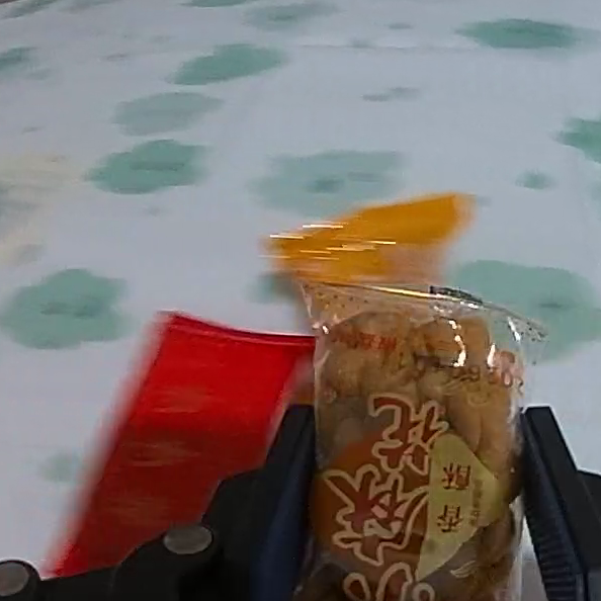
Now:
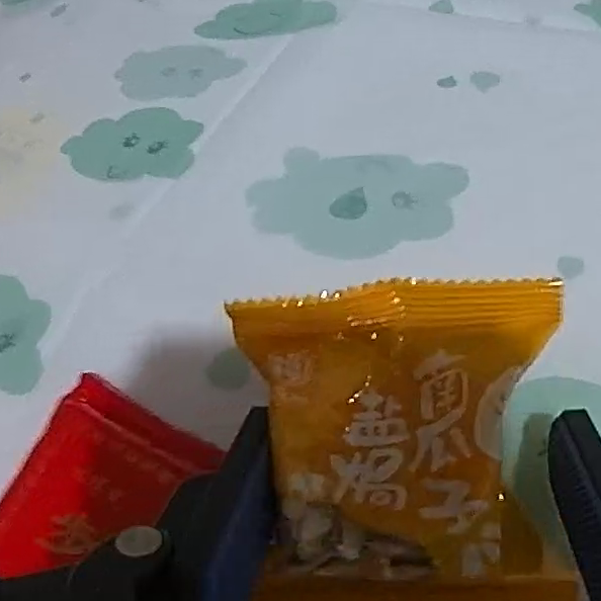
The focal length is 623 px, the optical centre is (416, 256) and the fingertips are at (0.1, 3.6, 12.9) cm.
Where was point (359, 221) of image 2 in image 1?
[336, 193]
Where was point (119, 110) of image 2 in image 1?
[124, 145]
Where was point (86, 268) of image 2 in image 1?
[141, 251]
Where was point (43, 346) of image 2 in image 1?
[121, 306]
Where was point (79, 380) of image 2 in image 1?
[162, 317]
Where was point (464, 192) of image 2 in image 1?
[404, 167]
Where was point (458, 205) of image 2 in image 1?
[402, 175]
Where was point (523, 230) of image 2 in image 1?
[444, 182]
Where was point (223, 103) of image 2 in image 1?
[210, 131]
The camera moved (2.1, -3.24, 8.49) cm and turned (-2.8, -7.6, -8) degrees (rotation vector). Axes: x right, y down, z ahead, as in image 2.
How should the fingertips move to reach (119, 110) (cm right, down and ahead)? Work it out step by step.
Same point in image 1: (124, 145)
Lens distortion: large, but it mostly cancels out here
Corrected for the turn = (124, 145) rotated by (2.8, 7.6, 8) degrees = (236, 87)
Shift in x = 236 - 119 = 117 px
Pixels from centre = 236 - 416 = -180 px
Depth = (focal length * move right - pixels from centre * move ahead) / shift = (623 * 2.1 - (-180) * 8.49) / 117 = (1308.3 - (-1528.2)) / 117 = 2836.5 / 117 = 24.2 cm
Right of the camera ≈ -12.8 cm
Down from the camera ≈ -6.3 cm
Offset = (right, down, depth) - fingertips = (-12.8, -6.3, 24.2) - (0.1, 3.6, 12.9) = (-12.9, -9.9, 11.3) cm
Between the fingers? no
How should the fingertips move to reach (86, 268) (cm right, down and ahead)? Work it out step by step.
Same point in image 1: (141, 251)
Lens distortion: large, but it mostly cancels out here
Corrected for the turn = (141, 251) rotated by (2.8, 7.6, 8) degrees = (239, 191)
Shift in x = 239 - 86 = 153 px
Pixels from centre = 239 - 416 = -177 px
Depth = (focal length * move right - pixels from centre * move ahead) / shift = (623 * 2.1 - (-177) * 8.49) / 153 = (1308.3 - (-1502.73)) / 153 = 2811.03 / 153 = 18.4 cm
Right of the camera ≈ -10.8 cm
Down from the camera ≈ 0.4 cm
Offset = (right, down, depth) - fingertips = (-10.8, 0.4, 18.4) - (0.1, 3.6, 12.9) = (-10.9, -3.2, 5.5) cm
Between the fingers? no
